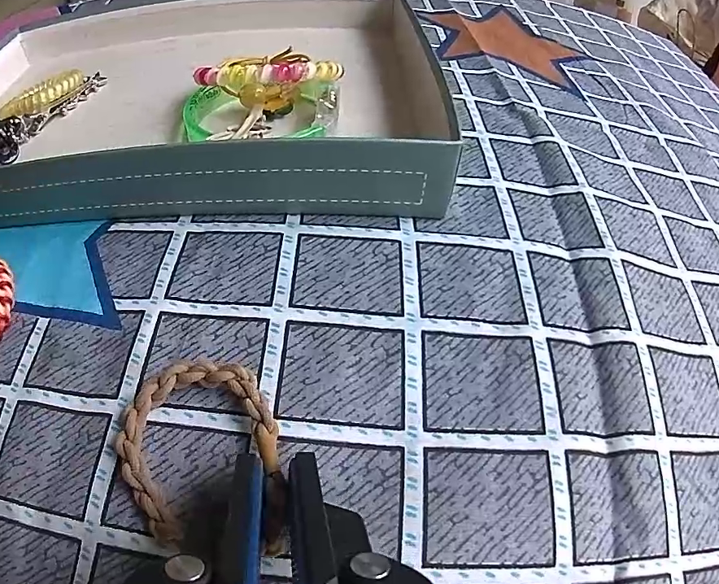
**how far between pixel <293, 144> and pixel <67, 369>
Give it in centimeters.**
Looks like 10.7 cm.

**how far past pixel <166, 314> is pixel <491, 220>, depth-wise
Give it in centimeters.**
It's 3.9 cm farther away.

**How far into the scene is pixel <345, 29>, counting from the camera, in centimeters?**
I'd estimate 32.0 cm.

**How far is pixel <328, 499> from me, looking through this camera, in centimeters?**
It's about 12.4 cm away.

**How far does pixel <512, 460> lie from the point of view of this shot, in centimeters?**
I'd say 13.4 cm.

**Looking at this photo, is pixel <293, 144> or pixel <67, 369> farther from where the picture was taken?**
That's pixel <293, 144>.

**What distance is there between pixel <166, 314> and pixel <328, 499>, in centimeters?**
Close to 8.1 cm.

